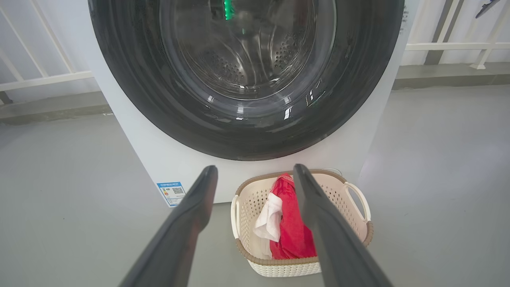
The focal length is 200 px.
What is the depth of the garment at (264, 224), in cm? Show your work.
Real size: about 5.8 cm
Edges: (254, 224), (279, 226)
Apparent size = sqrt((279 - 254)^2 + (226 - 224)^2) = 25 px
Distance = focal length * real size / apparent size = 200 * 5.8 / 25 = 46.4 cm
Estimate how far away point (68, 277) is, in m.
0.490
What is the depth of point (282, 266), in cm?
36.5
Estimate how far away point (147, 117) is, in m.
0.385
